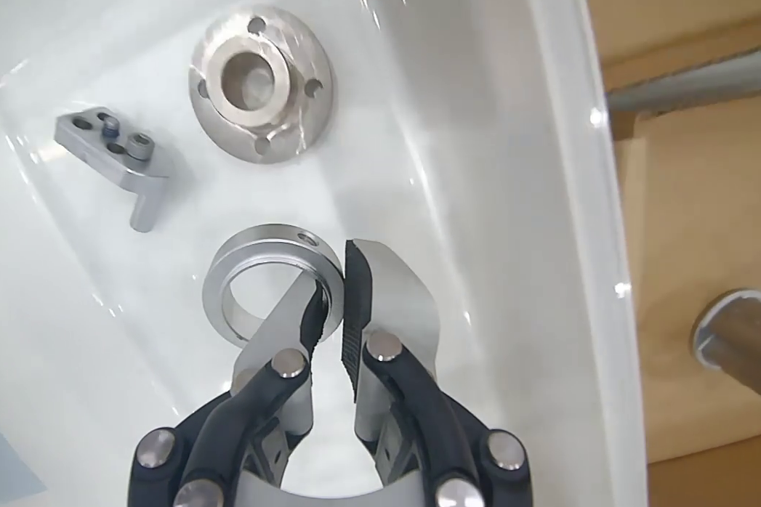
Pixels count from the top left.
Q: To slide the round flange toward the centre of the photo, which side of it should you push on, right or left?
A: Left.
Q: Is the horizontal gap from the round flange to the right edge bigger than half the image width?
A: Yes.
